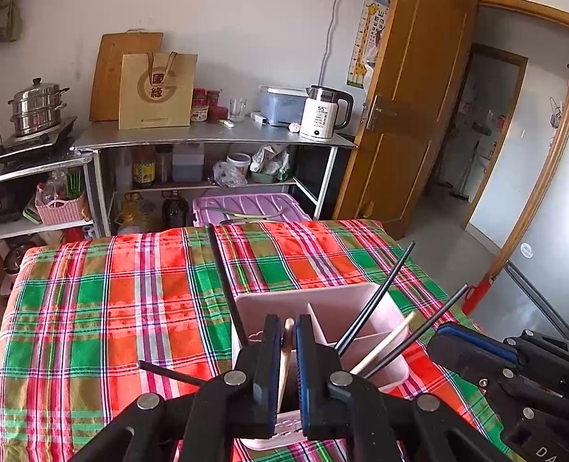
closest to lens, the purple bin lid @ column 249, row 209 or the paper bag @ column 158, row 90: The paper bag
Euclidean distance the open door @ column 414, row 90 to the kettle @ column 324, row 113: 58 cm
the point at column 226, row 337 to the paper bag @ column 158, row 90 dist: 102 cm
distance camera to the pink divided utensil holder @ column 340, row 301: 26 cm
